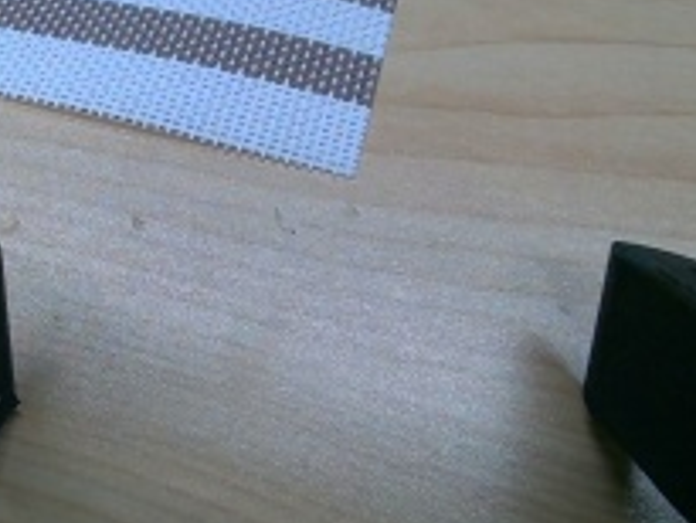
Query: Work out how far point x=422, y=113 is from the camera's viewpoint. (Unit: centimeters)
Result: 12.8
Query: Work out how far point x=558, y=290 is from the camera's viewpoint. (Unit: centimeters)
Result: 11.6
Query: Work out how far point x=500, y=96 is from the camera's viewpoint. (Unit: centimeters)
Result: 13.2
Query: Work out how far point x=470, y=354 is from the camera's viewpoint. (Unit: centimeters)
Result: 10.9
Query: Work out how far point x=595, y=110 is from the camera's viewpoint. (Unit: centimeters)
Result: 13.3
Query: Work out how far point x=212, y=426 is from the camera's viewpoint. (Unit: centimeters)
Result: 9.9
